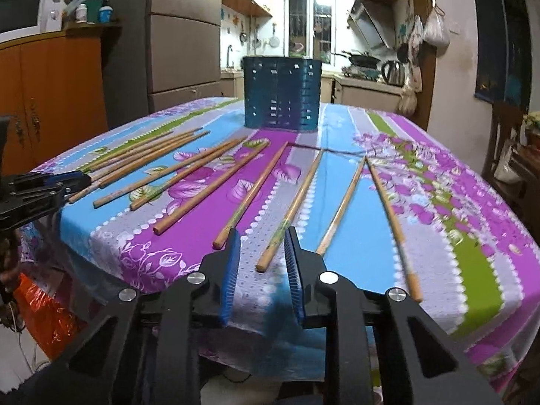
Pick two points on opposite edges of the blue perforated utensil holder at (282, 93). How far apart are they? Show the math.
Actual size ≈ 14.3 cm
Opposite edges: (244, 91), (320, 95)
Size in pixels = √((320 - 244)² + (95 - 91)²) = 76 px
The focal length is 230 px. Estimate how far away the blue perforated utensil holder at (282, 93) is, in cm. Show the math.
Distance = focal length × actual size / size in pixels = 230 × 14.3 / 76 = 43.3 cm
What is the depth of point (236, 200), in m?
0.214
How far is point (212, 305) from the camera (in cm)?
6.6
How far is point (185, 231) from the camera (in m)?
0.171
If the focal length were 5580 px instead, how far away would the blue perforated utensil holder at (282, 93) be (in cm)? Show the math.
Distance = focal length × actual size / size in pixels = 5580 × 14.3 / 76 = 1049.9 cm
